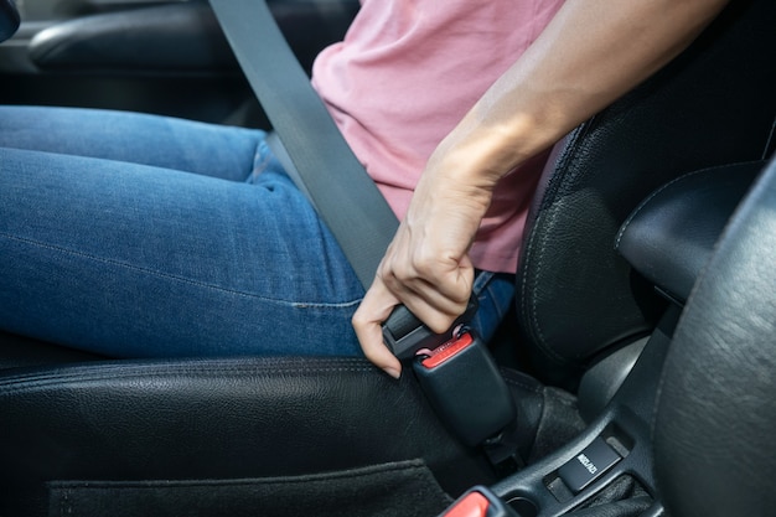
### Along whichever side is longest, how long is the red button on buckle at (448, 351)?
Approximately 3.5cm.

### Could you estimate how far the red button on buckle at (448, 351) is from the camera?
Approximately 83.2cm.

